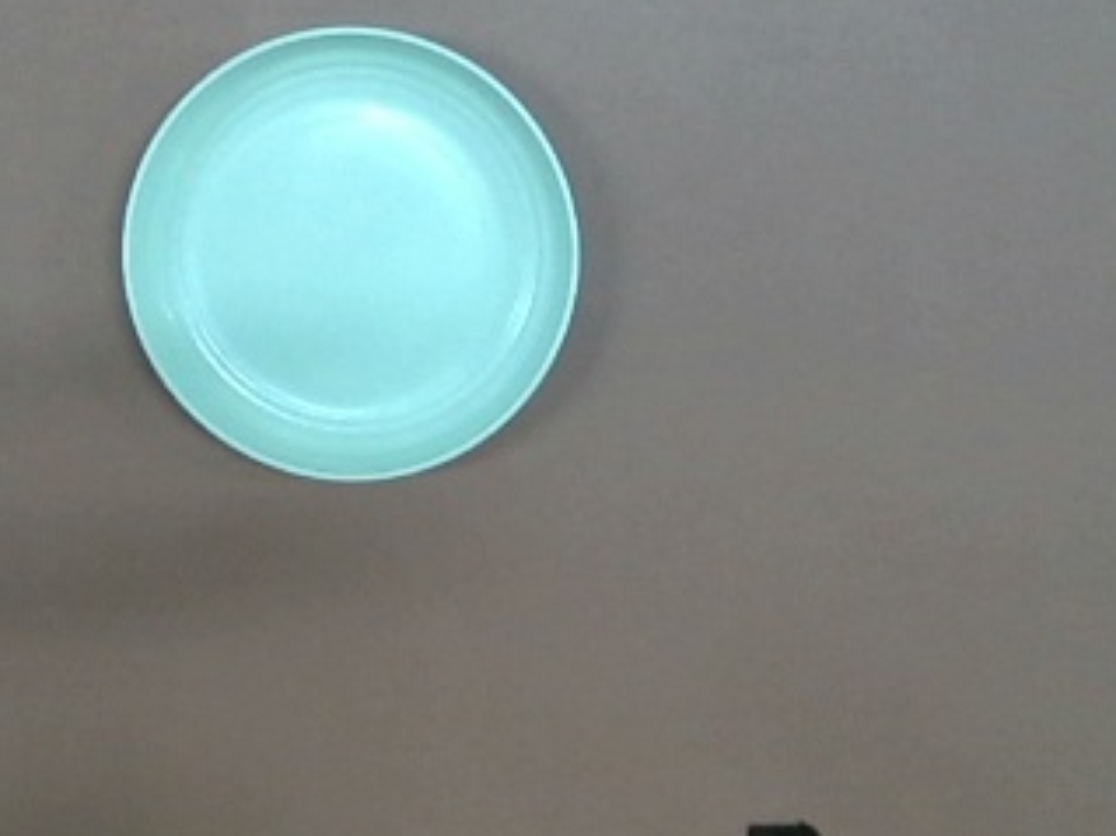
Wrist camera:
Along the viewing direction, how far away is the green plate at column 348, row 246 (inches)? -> approximately 24 inches
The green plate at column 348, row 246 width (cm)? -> approximately 20 centimeters
